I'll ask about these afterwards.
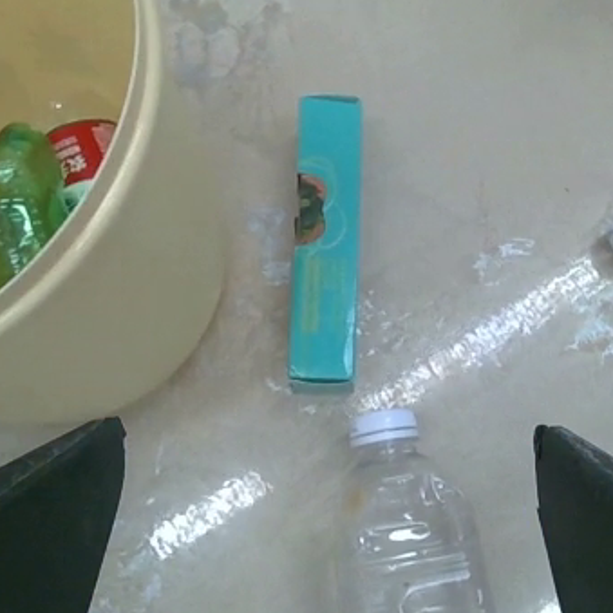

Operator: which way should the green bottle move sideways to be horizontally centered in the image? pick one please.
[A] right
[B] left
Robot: [A] right
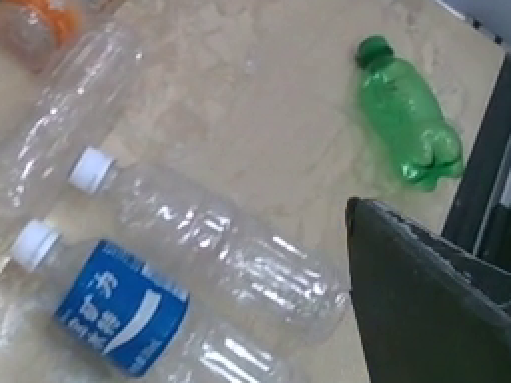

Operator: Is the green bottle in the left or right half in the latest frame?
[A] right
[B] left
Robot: [A] right
